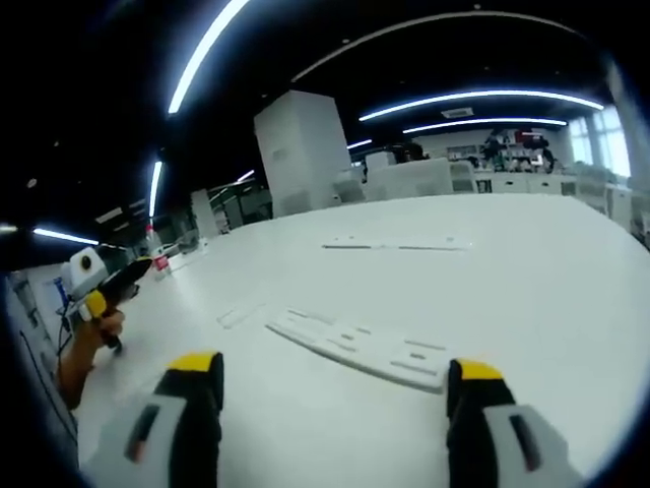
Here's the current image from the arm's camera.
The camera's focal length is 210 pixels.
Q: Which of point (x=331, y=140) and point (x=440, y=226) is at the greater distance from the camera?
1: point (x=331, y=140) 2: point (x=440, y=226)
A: 1
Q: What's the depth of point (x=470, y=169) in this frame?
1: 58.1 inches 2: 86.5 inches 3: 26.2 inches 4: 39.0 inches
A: 1
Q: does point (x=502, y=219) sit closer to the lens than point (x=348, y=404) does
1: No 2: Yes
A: 1
